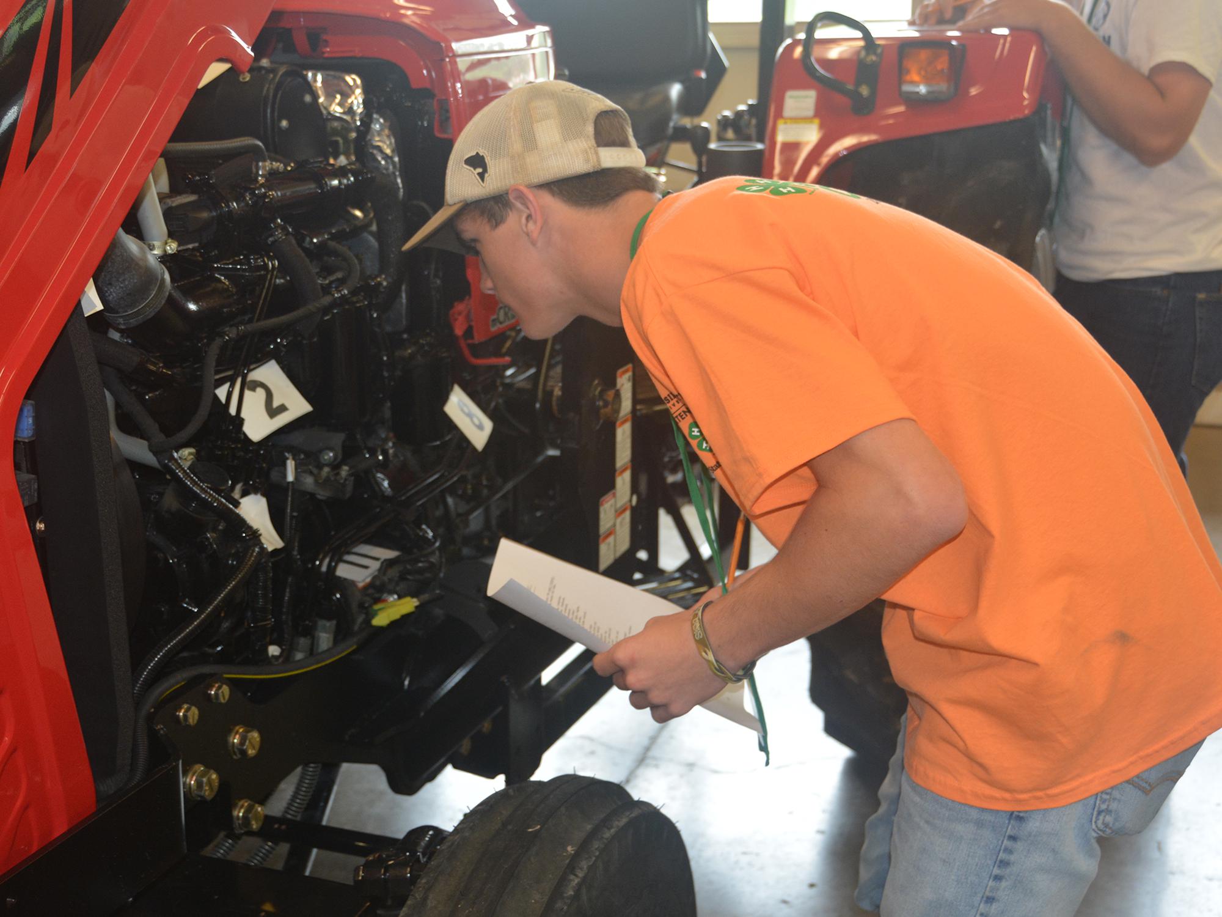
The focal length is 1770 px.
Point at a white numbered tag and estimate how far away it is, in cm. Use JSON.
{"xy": [267, 401], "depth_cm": 167.5}
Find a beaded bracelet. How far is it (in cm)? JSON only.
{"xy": [709, 649], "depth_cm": 135.4}
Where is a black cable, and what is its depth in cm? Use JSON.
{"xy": [210, 670], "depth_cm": 153.0}
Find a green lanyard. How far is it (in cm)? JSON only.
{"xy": [706, 517], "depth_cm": 153.0}
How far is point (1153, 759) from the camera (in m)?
1.354
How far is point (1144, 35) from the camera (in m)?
1.927
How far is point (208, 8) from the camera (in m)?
1.406
